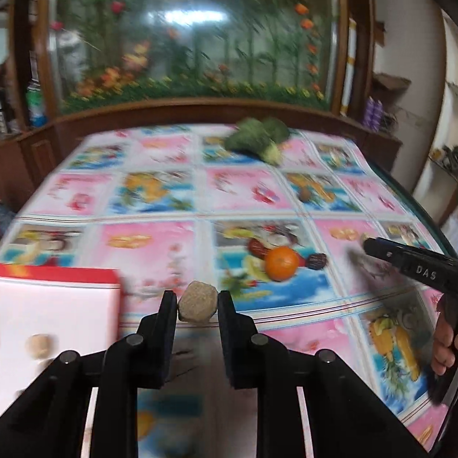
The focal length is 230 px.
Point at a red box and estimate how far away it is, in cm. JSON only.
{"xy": [28, 274], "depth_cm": 18.3}
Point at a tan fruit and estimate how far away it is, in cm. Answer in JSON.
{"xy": [197, 302], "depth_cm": 11.2}
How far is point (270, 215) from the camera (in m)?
0.285
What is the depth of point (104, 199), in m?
0.316
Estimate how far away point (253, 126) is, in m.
0.393
